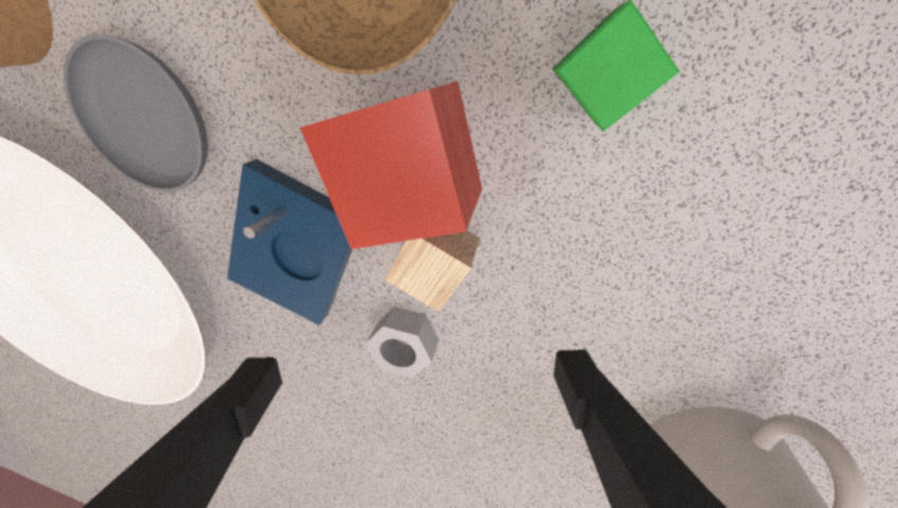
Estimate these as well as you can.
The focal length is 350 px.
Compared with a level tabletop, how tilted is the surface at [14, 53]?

Approx. 83°

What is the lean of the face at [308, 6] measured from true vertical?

Approx. 35°

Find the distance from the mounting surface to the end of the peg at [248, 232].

Approx. 1.1 in

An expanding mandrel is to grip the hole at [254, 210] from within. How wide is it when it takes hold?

Approx. 0.2 in

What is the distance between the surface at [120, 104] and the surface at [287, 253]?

Approx. 4.7 in

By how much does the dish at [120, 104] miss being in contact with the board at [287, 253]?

Approx. 0.9 in

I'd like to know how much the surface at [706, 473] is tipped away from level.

Approx. 90°

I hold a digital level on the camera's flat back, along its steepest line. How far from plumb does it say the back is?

Approx. 59°

